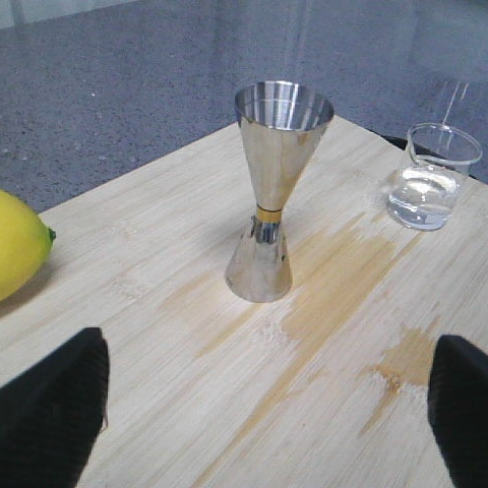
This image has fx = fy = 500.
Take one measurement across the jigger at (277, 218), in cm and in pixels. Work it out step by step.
True span ≈ 12.3 cm
Endpoints: (273, 300), (285, 82)
Apparent span = √((285 − 273)² + (300 − 82)²) = 218 px
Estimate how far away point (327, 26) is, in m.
0.72
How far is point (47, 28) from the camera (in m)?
0.59
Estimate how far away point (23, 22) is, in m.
0.59
